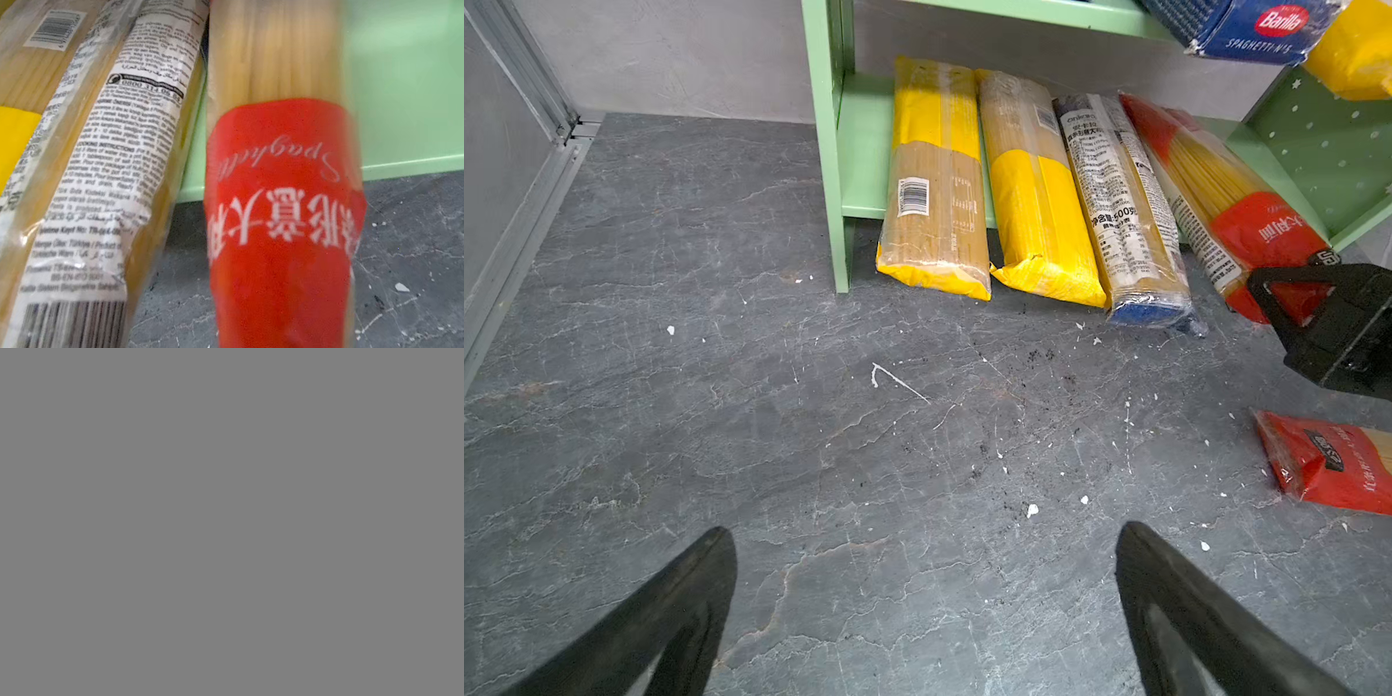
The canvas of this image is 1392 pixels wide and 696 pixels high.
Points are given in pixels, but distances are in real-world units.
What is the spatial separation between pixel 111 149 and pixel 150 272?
50 mm

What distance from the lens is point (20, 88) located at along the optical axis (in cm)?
20.6

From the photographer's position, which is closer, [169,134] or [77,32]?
[169,134]

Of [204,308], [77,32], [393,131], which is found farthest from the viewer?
[204,308]

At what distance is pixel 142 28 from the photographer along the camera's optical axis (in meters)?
0.187

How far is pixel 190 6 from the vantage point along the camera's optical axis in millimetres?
200

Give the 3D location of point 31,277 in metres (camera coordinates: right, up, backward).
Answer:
(-0.066, -0.032, -0.128)

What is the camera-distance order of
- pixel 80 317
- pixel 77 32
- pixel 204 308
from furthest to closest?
pixel 204 308, pixel 77 32, pixel 80 317

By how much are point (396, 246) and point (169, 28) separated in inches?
8.16

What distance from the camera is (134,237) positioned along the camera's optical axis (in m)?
0.138

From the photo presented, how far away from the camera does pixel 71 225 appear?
0.444ft

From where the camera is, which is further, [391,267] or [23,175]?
[391,267]

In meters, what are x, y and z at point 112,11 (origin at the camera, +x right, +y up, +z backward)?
(-0.069, 0.091, -0.208)

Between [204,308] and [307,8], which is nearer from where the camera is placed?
[307,8]

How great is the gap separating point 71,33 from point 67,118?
9.3 cm

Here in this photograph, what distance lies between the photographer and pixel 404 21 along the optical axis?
0.177 metres

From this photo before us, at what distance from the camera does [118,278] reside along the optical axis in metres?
0.132

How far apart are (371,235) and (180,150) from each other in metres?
0.166

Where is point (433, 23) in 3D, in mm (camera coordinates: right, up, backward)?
(113, 79, -169)

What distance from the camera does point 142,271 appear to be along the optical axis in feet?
0.460

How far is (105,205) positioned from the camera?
0.456ft

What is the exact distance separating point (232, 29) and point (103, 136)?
6.9 cm

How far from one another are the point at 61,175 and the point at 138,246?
42mm
